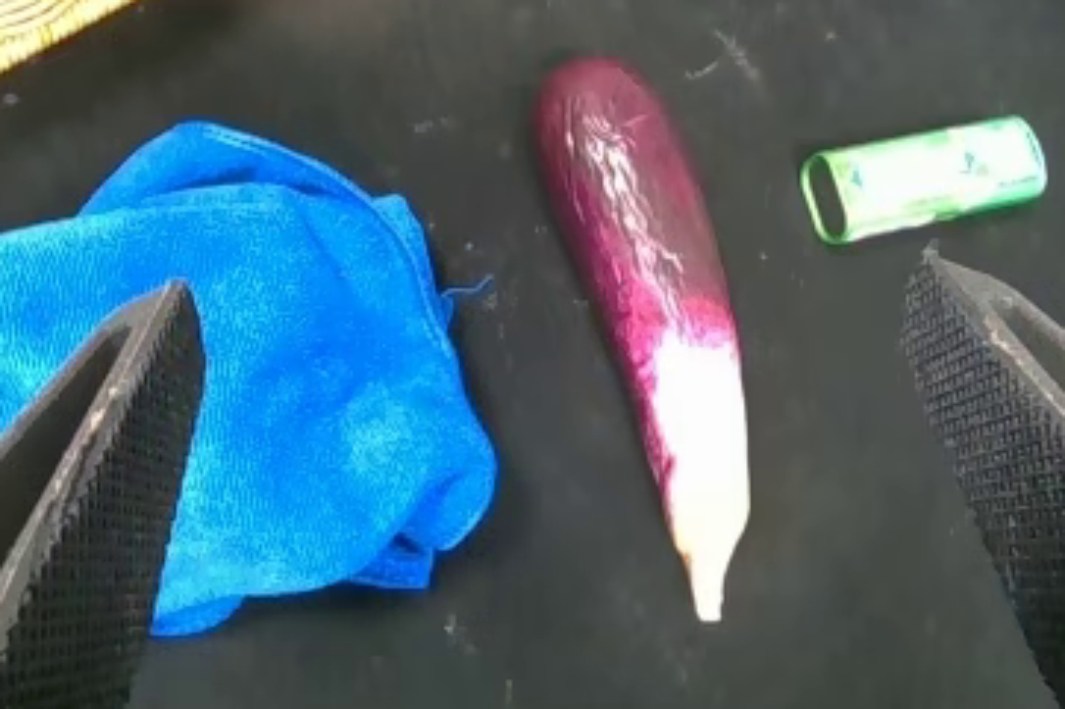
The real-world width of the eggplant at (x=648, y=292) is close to 1.4 inches.
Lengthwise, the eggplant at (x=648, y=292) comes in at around 5.9 inches.
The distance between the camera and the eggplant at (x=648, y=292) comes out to 10.8 inches.
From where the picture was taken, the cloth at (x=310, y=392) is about 9.7 inches away.
